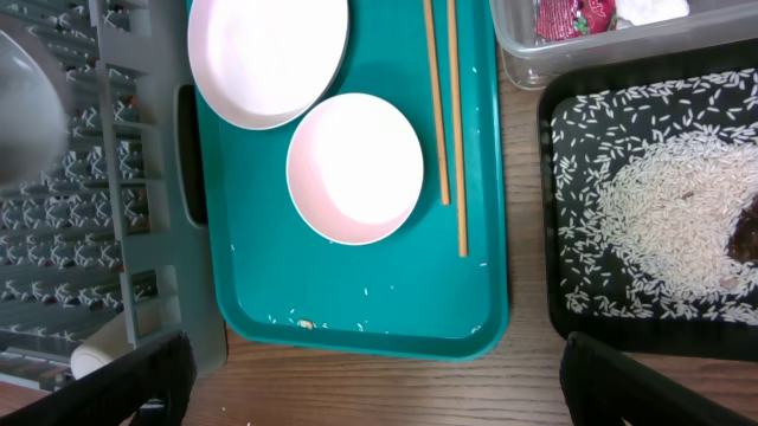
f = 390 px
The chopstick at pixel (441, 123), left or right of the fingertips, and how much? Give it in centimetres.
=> Right 5.2 centimetres.
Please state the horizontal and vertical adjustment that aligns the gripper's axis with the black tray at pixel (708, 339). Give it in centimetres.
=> Right 22.6 centimetres, then down 11.6 centimetres.
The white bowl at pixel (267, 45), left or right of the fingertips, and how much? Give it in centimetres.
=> Left 10.9 centimetres.
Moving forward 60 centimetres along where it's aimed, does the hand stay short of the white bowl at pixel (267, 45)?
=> No.
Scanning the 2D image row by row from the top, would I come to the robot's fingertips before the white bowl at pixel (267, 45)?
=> No.
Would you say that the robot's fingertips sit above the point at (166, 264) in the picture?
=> No.
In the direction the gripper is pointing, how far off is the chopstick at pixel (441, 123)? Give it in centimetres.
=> 24.7 centimetres.
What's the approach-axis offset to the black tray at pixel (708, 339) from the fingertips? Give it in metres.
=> 0.130 metres.
